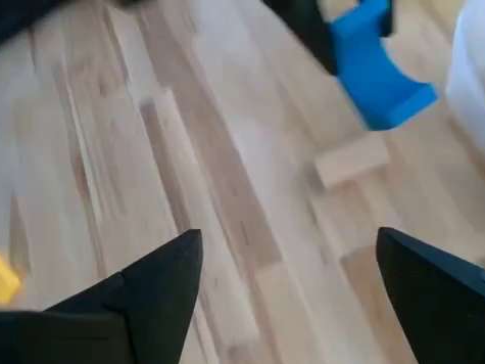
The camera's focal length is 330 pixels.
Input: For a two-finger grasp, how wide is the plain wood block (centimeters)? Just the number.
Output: 3.0
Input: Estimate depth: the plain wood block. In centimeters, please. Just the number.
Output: 28.8
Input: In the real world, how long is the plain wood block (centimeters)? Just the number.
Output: 6.3
